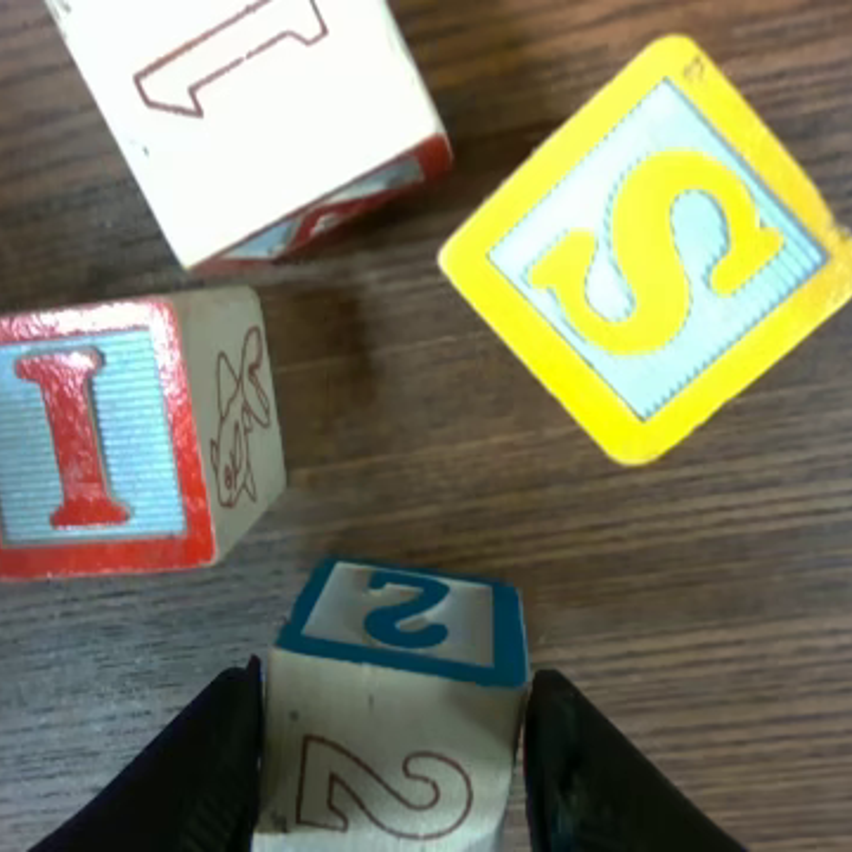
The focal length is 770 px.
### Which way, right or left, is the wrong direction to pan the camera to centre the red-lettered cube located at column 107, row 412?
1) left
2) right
2

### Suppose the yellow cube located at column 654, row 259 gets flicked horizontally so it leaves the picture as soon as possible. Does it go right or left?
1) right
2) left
1

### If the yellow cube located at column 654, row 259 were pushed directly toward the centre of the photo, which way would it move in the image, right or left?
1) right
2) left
2

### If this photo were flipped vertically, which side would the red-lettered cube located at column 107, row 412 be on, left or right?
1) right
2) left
2

